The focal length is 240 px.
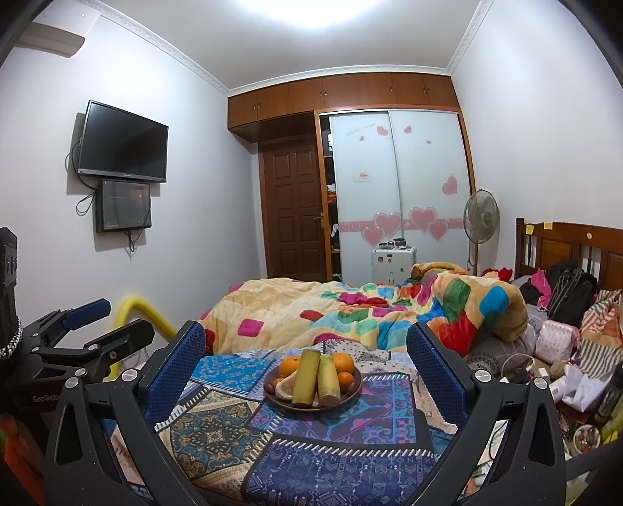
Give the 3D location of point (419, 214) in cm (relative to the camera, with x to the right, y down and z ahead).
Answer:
(107.4, -40.7, 204.9)

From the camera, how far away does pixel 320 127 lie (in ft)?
6.975

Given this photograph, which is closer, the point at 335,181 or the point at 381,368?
the point at 381,368

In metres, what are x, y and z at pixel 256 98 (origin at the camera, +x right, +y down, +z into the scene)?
(-0.534, -1.774, 2.212)

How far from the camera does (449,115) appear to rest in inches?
70.34

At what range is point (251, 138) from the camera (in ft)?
9.034

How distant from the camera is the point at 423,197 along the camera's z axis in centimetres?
201.7

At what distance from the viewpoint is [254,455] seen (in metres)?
0.254

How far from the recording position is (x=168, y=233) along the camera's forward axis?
1.558 m

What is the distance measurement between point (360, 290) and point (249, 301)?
0.600 meters

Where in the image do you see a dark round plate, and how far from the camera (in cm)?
[311, 407], 35.8 cm

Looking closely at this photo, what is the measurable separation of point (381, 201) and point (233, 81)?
204.1cm

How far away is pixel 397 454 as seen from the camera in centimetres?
23.3

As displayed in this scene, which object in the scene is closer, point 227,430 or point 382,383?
point 227,430

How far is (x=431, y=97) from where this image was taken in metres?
1.786

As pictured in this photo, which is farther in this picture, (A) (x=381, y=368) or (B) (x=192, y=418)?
(A) (x=381, y=368)

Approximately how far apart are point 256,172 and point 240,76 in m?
1.312

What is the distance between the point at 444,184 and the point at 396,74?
1269 millimetres
